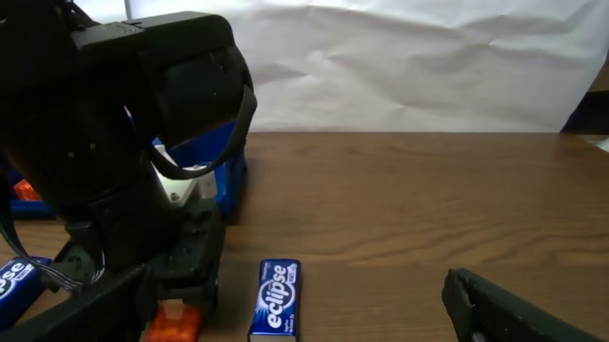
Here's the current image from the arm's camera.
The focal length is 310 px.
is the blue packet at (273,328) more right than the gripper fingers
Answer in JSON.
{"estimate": false}
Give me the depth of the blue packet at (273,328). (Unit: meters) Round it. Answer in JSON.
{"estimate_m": 0.24}
